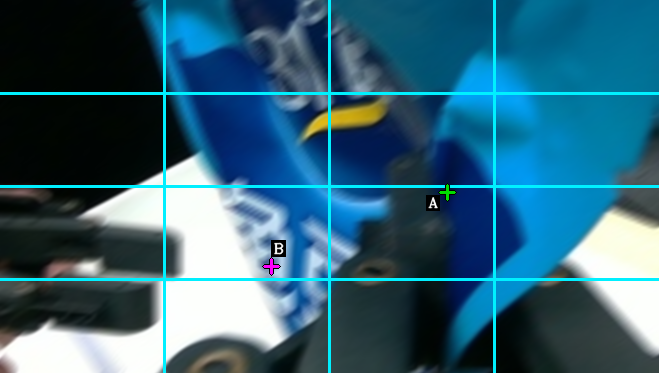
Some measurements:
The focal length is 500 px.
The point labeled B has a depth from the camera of 183 mm.
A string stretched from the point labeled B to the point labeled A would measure 113 mm.
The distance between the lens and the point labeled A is 81 mm.
